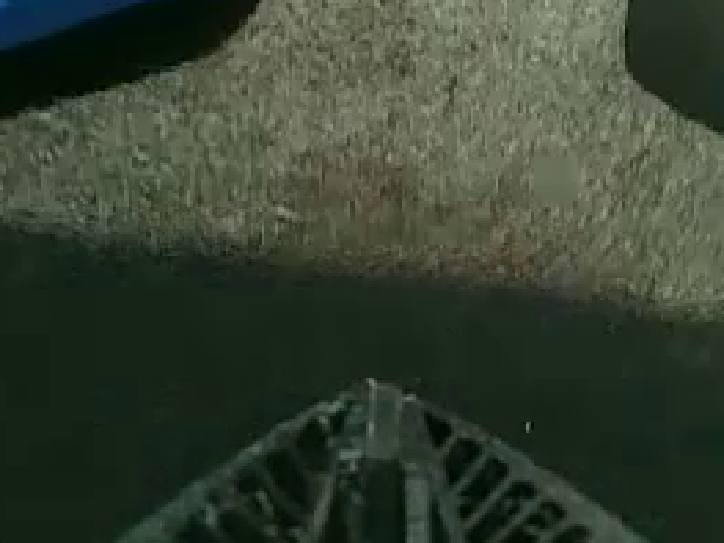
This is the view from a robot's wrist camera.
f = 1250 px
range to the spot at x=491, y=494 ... 114 millimeters
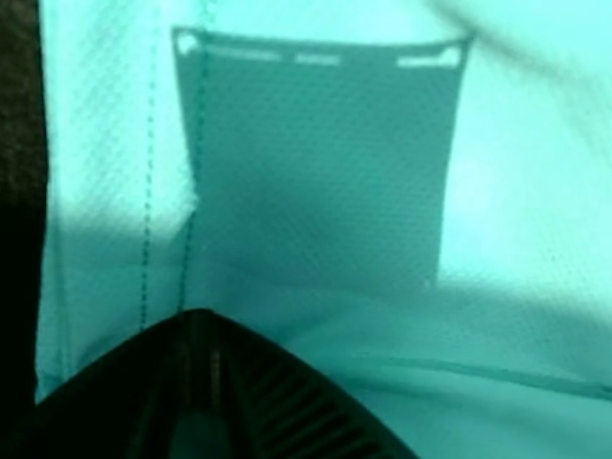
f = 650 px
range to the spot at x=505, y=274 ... 130 millimeters
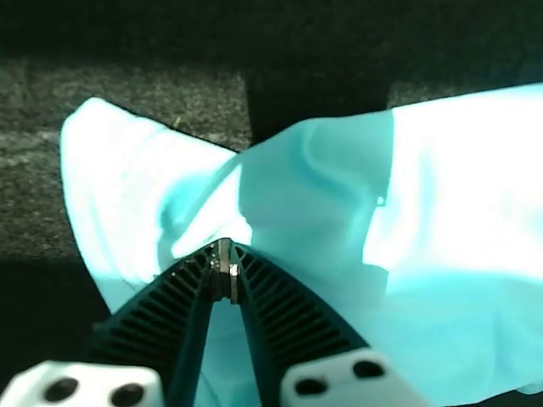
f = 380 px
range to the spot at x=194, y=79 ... 115 millimeters
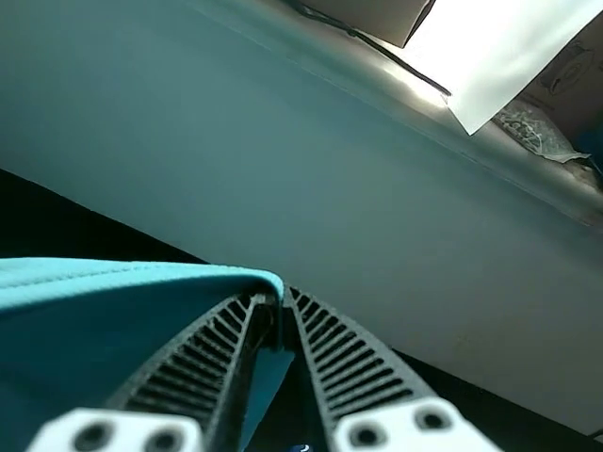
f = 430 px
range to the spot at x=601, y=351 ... 480 millimeters
